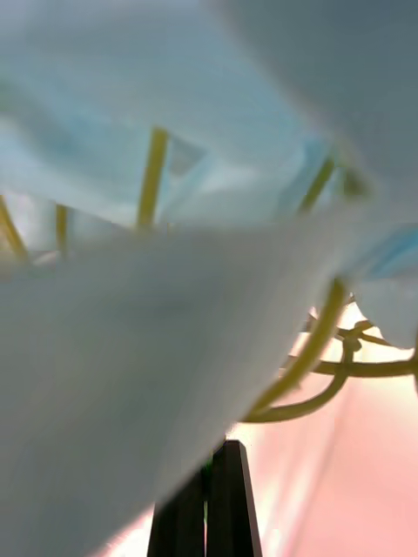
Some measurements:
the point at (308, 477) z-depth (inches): 11
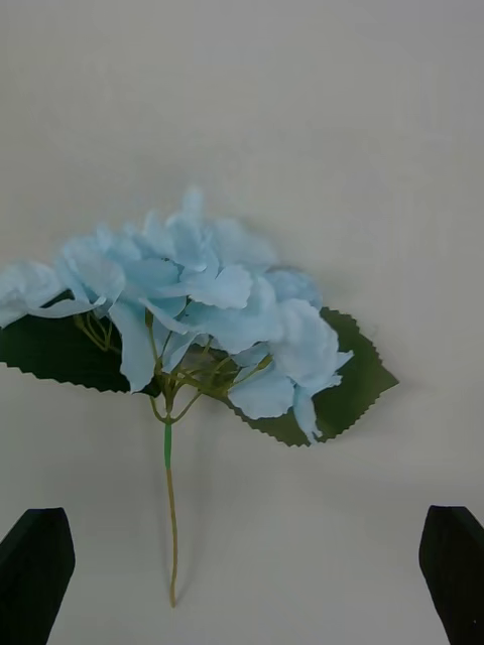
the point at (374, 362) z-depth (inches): 8
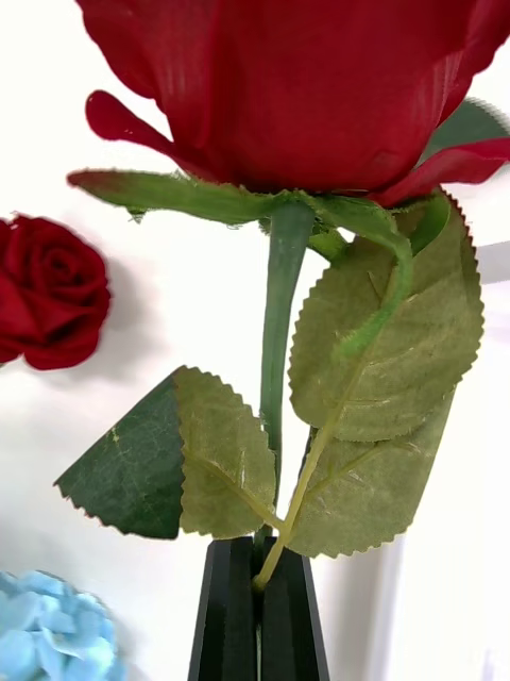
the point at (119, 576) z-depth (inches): 11
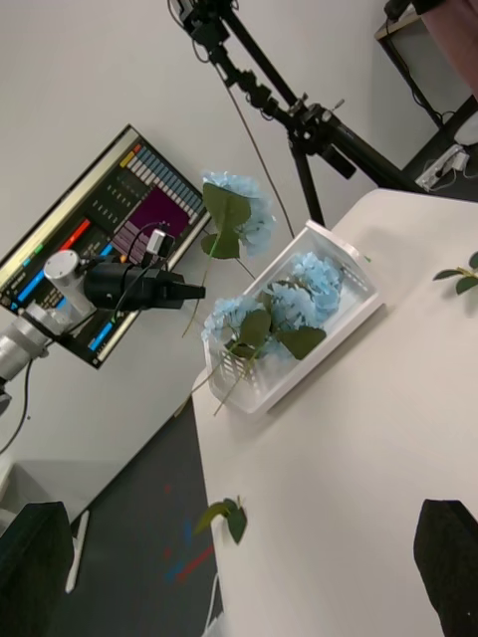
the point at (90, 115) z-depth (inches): 78
